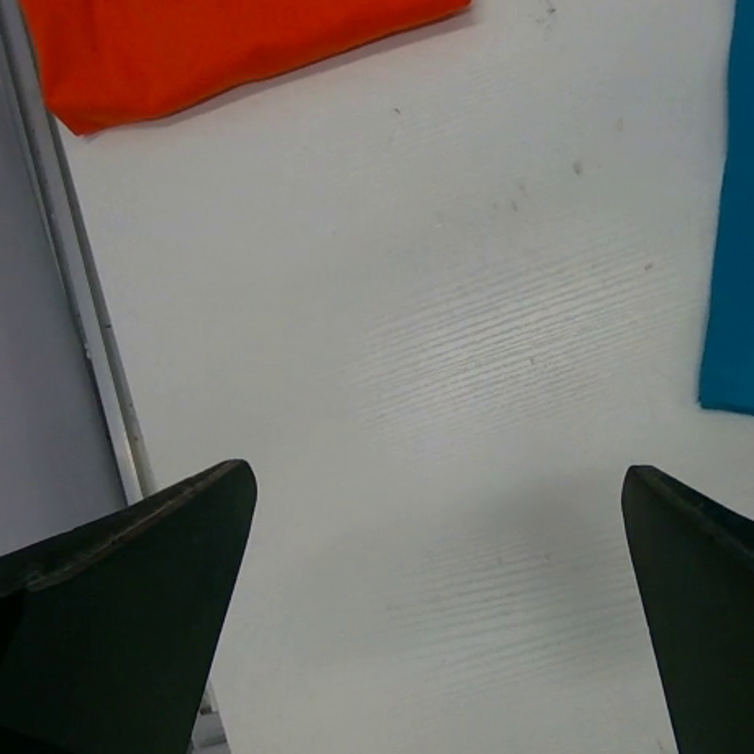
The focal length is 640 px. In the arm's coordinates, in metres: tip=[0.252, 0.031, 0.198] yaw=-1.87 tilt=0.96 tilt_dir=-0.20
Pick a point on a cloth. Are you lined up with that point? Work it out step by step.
Cloth: pixel (118, 61)
Going straight down, the gripper lands at: (500, 459)
Error right in the image ≈ -0.206 m
Error up in the image ≈ 0.216 m
Image right, in the arm's axes = (cos(yaw), sin(yaw)) = (cos(-1.87), sin(-1.87)) = (-0.295, -0.956)
Image up, in the arm's axes = (-sin(yaw), cos(yaw)) = (0.956, -0.295)
Move = error right * image right + error up * image up = -0.206 * (-0.295, -0.956) + 0.216 * (0.956, -0.295) = (0.267, 0.133) m
New position = tip + move = (0.252, 0.031) + (0.267, 0.133) = (0.519, 0.164) m
Distance to move = sqrt(0.267^2 + 0.133^2) = 0.298 m
Lined up (within 0.02 m)? 0.298 >= 0.02, so no
